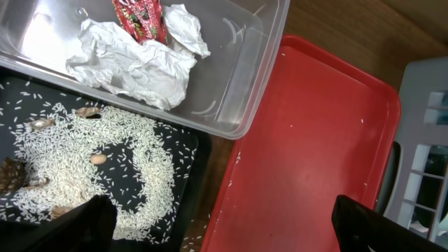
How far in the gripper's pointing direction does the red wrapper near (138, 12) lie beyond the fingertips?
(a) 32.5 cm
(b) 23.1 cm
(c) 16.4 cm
(b) 23.1 cm
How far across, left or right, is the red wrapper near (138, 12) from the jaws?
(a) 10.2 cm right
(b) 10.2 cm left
(b) 10.2 cm left
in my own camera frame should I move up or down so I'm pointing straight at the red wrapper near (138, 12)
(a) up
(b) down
(a) up
